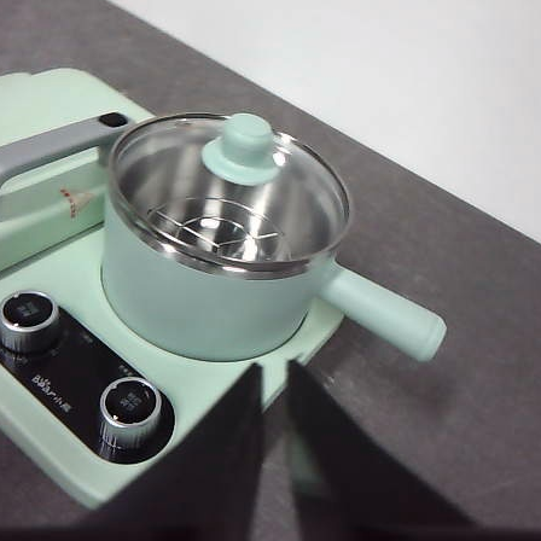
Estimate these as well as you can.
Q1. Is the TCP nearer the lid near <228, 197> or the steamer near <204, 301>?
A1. The steamer.

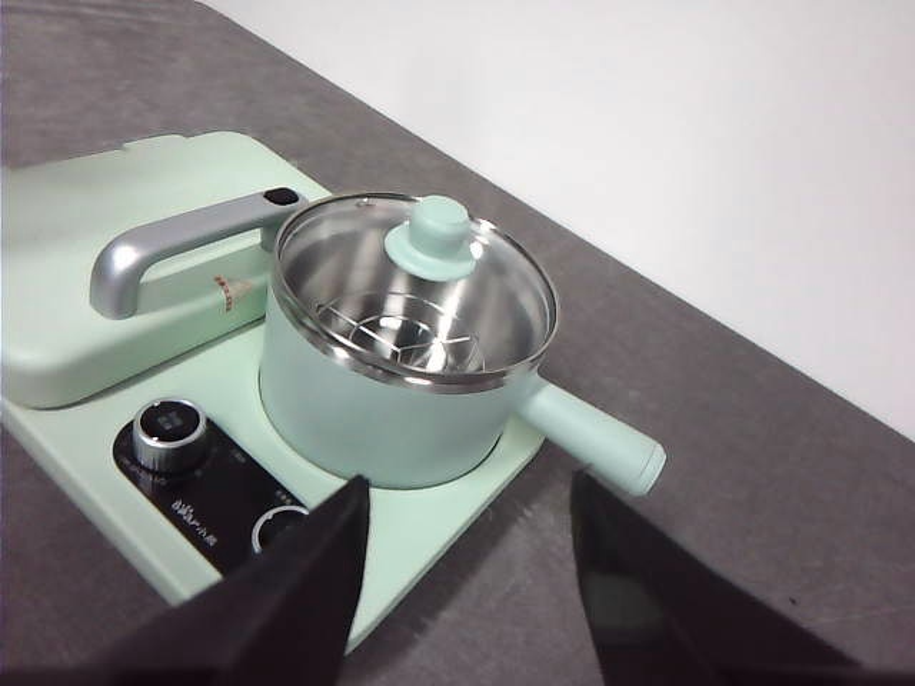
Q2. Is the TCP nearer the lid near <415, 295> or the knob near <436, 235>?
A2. The knob.

